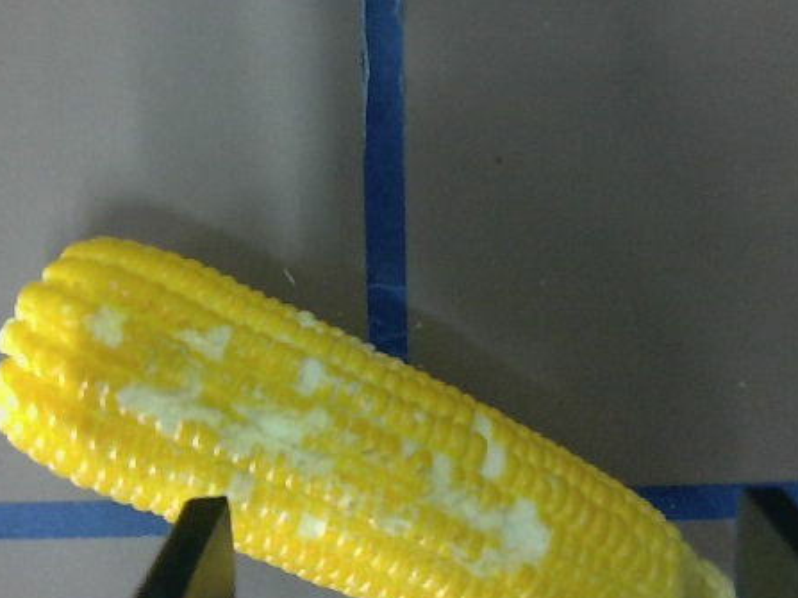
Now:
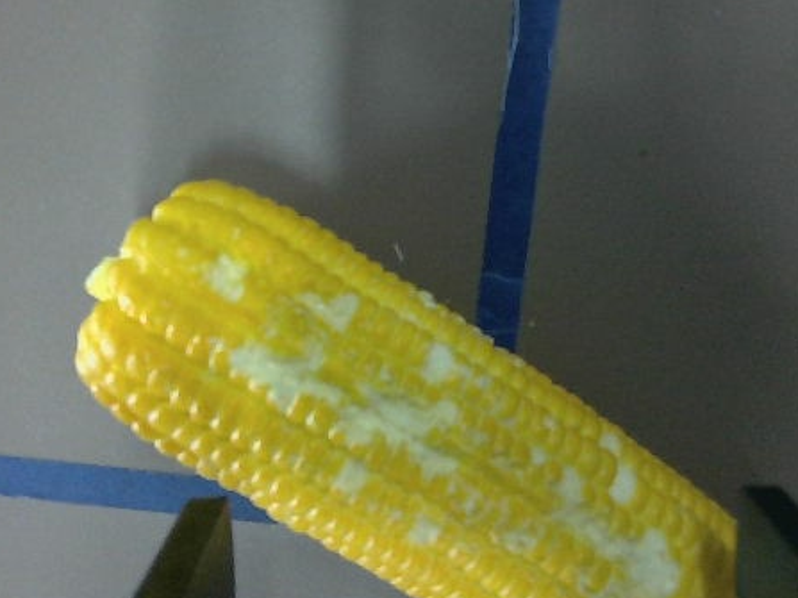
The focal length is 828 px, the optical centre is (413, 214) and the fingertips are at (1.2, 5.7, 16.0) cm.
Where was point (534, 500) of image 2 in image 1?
[407, 486]
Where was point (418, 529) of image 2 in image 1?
[306, 525]
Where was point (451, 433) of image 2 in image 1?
[324, 437]
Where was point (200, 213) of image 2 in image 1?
[83, 271]
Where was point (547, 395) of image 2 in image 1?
[420, 391]
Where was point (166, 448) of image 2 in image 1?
[81, 481]
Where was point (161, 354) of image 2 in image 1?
[57, 401]
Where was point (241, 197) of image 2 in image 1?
[123, 250]
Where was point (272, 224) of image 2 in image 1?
[150, 271]
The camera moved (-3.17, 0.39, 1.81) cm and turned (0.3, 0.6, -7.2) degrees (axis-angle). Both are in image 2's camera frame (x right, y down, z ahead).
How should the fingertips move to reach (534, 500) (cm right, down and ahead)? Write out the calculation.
In image 1: (407, 486)
Lens distortion: small
Without the rotation = (407, 486) rotated by (-0.3, -0.6, 7.2) degrees = (364, 487)
Parallax in x = 364 - 534 = -170 px
Pixels from centre = 364 - 413 = -49 px
Depth = (focal length * move right - pixels from centre * move ahead) / parallax = (828 * (-3.17) - (-49) * 1.81) / (-170) = (-2624.76 - (-88.69)) / (-170) = -2536.07 / (-170) = 14.9 cm
Right of the camera = (x - centre x) * depth / focal length = (534 - 413) * 14.9 / 828 = 2.2 cm
Down from the camera = (y - centre y) * depth / focal length = (500 - 214) * 14.9 / 828 = 5.1 cm
Offset = (right, down, depth) - fingertips = (2.2, 5.1, 14.9) - (1.2, 5.7, 16.0) = (1.0, -0.6, -1.1) cm
Between the fingers? yes
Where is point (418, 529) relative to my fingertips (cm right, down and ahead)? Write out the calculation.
In image 1: (306, 525)
Lens distortion: small
Without the rotation = (306, 525) rotated by (-0.3, -0.6, 7.2) degrees = (258, 514)
Parallax in x = 258 - 418 = -160 px
Pixels from centre = 258 - 413 = -155 px
Depth = (focal length * move right - pixels from centre * move ahead) / parallax = (828 * (-3.17) - (-155) * 1.81) / (-160) = (-2624.76 - (-280.55)) / (-160) = -2344.21 / (-160) = 14.7 cm
Right of the camera = (x - centre x) * depth / focal length = (418 - 413) * 14.7 / 828 = 0.1 cm
Down from the camera = (y - centre y) * depth / focal length = (529 - 214) * 14.7 / 828 = 5.6 cm
Offset = (right, down, depth) - fingertips = (0.1, 5.6, 14.7) - (1.2, 5.7, 16.0) = (-1.1, -0.1, -1.3) cm
Between the fingers? yes
